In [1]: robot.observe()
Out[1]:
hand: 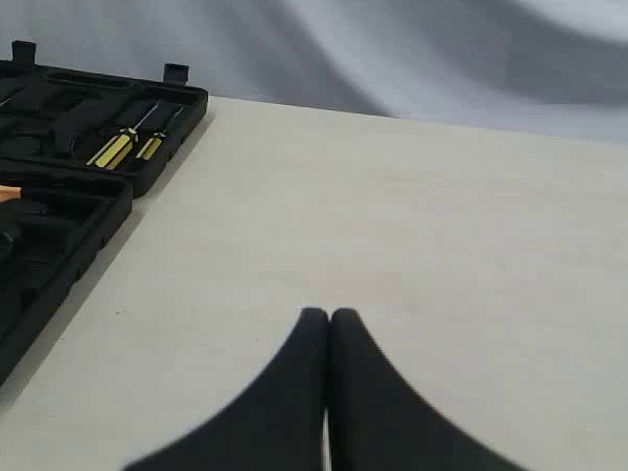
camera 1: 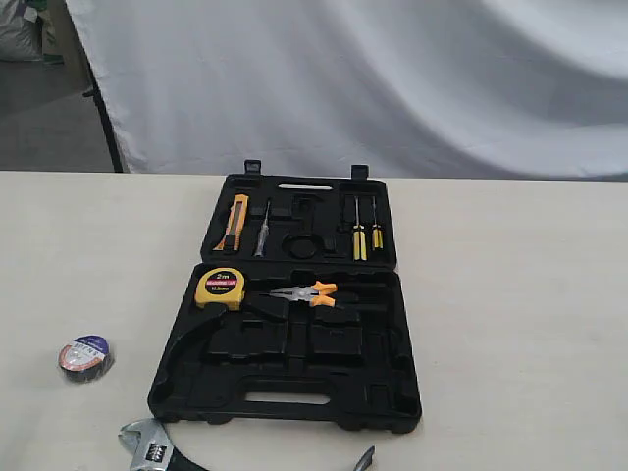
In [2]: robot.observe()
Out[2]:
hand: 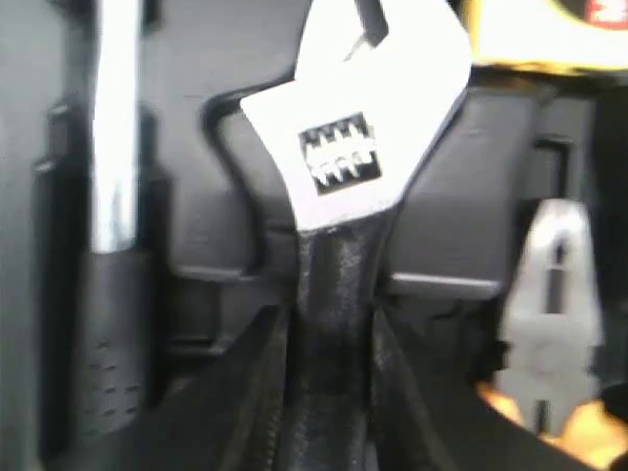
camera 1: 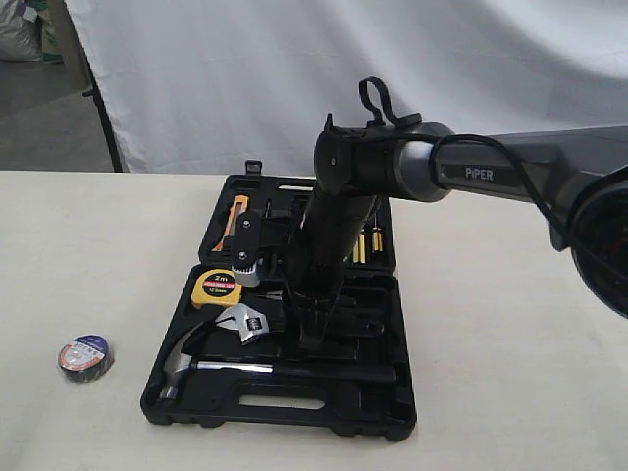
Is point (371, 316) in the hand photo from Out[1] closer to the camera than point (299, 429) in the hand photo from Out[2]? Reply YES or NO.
NO
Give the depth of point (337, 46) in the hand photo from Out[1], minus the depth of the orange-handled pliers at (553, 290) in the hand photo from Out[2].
31.2 inches
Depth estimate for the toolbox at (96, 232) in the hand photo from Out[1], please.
15.0 inches
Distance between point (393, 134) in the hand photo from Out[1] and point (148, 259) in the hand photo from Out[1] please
14.0 inches
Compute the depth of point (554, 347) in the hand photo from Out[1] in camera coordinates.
14.2 inches
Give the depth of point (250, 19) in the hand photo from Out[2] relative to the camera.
4.5 inches
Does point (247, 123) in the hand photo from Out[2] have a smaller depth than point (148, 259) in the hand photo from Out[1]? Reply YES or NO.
YES
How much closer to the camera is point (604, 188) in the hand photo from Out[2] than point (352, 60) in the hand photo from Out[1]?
31.8 inches
